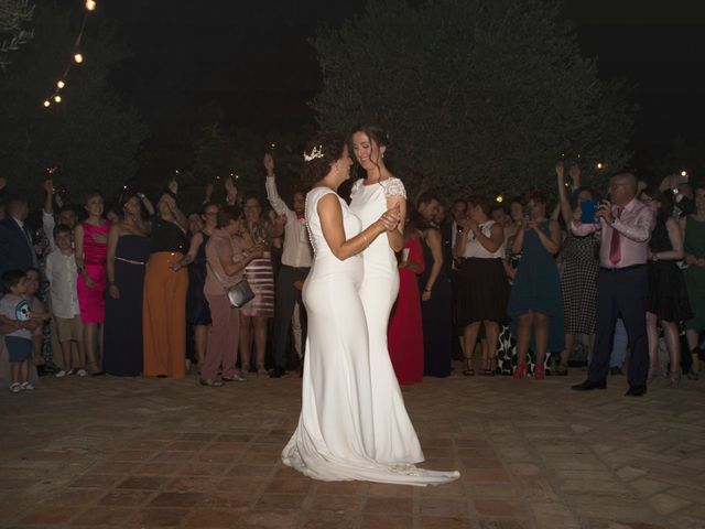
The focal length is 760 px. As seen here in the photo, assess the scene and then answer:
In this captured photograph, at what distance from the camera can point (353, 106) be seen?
21.1 m

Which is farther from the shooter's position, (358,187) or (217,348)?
(217,348)

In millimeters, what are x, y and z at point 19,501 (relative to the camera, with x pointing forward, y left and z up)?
(4430, 1942, -1383)

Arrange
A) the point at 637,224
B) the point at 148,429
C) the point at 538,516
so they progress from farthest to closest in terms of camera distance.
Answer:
the point at 637,224 > the point at 148,429 > the point at 538,516

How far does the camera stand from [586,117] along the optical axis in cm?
2230

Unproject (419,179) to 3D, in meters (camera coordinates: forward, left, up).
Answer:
(21.81, -1.91, 2.45)

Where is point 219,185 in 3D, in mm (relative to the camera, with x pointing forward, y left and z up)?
(48969, 8550, 5073)

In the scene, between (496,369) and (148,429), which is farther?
(496,369)

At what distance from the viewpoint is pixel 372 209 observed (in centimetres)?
567

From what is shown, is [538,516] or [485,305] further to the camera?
[485,305]

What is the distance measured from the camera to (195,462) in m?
5.23

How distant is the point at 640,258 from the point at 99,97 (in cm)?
2416

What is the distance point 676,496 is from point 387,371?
1.95 meters

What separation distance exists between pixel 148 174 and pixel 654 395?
42.2m

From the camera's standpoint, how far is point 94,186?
90.0 feet

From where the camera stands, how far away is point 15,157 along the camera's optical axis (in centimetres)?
2316

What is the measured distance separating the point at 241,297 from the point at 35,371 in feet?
7.87

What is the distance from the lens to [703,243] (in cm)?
868

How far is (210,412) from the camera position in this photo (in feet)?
22.7

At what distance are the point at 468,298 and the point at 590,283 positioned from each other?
1.45m

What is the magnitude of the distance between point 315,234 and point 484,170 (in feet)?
55.5

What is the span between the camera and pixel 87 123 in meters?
26.5

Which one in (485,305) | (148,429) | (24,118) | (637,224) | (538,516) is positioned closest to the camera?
(538,516)
